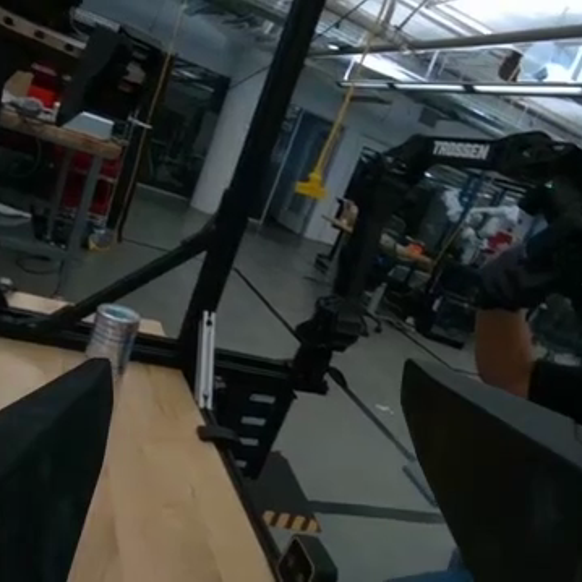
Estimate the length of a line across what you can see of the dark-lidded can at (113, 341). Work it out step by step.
Real span ≈ 4.7 cm
Edge pixels: (92, 336), (131, 346)
Apparent span = √((131 - 92)² + (346 - 336)²) = 40 px
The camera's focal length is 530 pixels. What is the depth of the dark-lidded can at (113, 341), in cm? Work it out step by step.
Depth = focal length × real span / apparent span = 530 × 4.7 / 40 = 62.3 cm
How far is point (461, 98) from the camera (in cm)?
519.7
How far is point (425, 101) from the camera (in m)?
5.239
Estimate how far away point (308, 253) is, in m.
5.576
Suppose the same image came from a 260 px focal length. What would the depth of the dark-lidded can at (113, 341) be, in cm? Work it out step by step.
Depth = focal length × real span / apparent span = 260 × 4.7 / 40 = 30.6 cm
